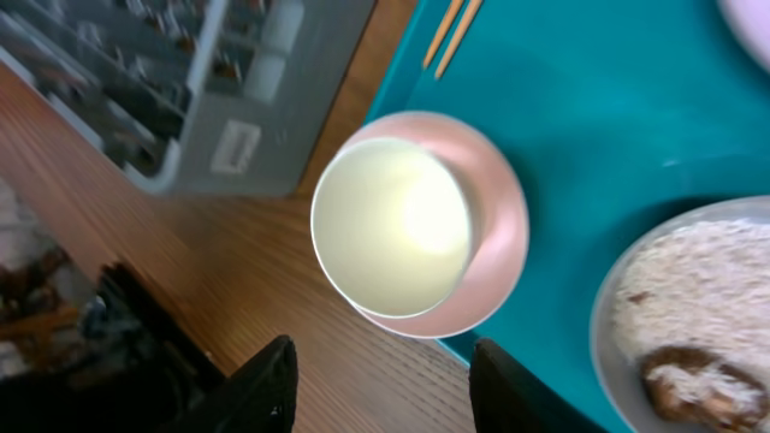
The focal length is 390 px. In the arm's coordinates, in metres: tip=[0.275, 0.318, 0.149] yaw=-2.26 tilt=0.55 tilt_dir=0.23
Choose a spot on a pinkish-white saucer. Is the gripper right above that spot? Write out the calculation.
Pinkish-white saucer: at (437, 131)
Going straight down, the gripper lands at: (456, 287)
Error right in the picture ≈ -0.024 m
Error up in the picture ≈ 0.066 m
Picture right, in the arm's axes = (cos(yaw), sin(yaw)) = (cos(-2.26), sin(-2.26)) = (-0.636, -0.772)
Picture up, in the arm's axes = (-sin(yaw), cos(yaw)) = (0.772, -0.636)
Move = error right · picture right + error up · picture up = -0.024 · (-0.636, -0.772) + 0.066 · (0.772, -0.636) = (0.066, -0.023) m
New position = tip + move = (0.275, 0.318) + (0.066, -0.023) = (0.341, 0.295) m
Distance to move = √(0.066² + (-0.023)²) = 0.070 m
Lined up (within 0.02 m)? 0.070 ≥ 0.02, so no
